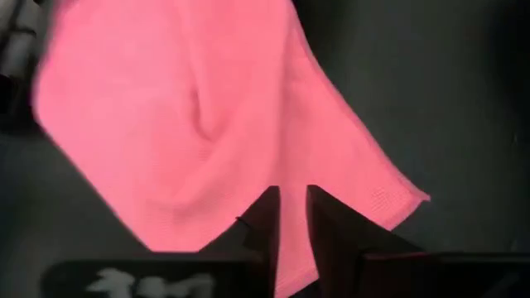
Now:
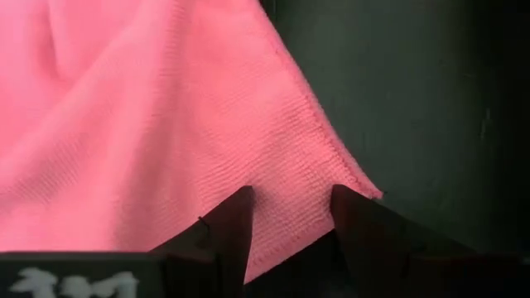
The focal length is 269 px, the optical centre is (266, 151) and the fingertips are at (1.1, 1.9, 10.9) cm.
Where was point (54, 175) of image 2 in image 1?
[214, 197]
